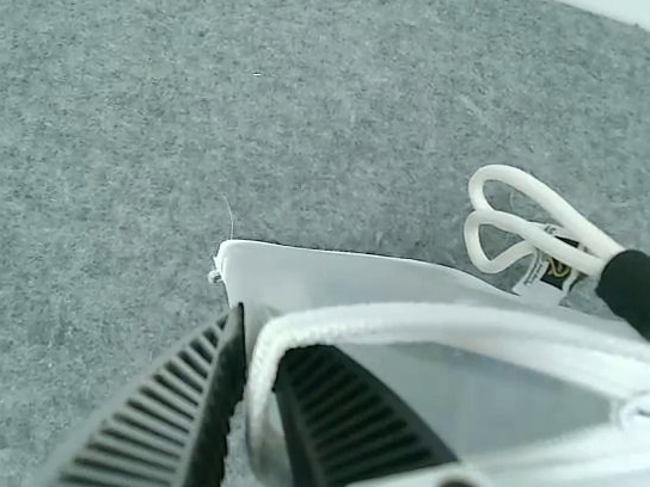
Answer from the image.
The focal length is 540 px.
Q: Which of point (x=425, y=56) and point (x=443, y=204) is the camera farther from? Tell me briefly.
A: Point (x=425, y=56) is more distant.
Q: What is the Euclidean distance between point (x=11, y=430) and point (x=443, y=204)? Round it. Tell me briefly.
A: Just about 12 inches.
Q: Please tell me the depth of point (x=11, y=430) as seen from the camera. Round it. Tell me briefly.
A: Looks like 11 inches.
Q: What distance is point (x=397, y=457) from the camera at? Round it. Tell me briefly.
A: The depth is 3 inches.
